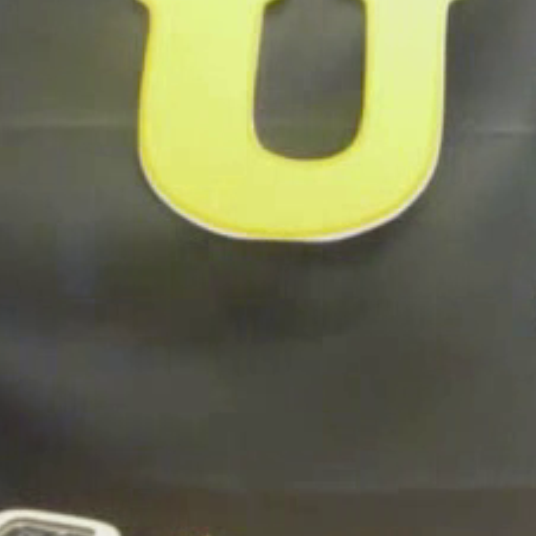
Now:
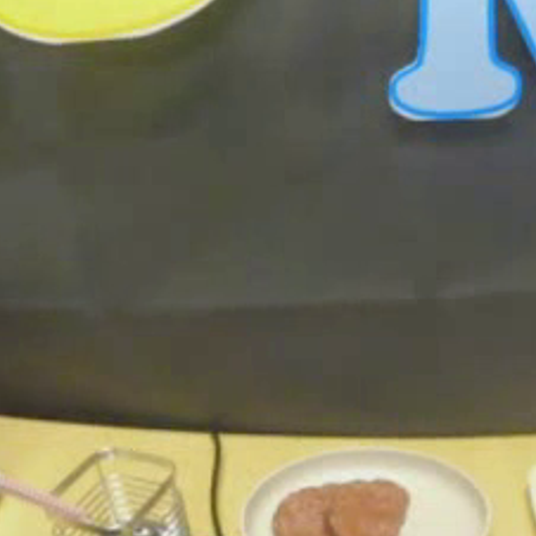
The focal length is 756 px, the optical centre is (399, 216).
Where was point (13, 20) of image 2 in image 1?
[194, 209]
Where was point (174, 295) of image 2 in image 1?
[322, 475]
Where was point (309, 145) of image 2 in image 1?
[470, 345]
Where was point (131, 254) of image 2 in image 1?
[285, 436]
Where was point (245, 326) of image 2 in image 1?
[388, 505]
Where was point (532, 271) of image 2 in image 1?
out of view
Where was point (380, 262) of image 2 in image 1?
[522, 449]
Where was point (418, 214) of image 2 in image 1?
out of view
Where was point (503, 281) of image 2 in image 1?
out of view
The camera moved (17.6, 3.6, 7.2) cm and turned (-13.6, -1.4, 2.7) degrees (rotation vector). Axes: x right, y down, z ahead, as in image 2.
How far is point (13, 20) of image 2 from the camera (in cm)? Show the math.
In image 1: (194, 209)
Lens distortion: too large to triangulate
Depth by eye ~ 65.1 cm
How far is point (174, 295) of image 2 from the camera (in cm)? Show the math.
In image 1: (322, 475)
Lens distortion: too large to triangulate
Depth by eye ~ 73.9 cm
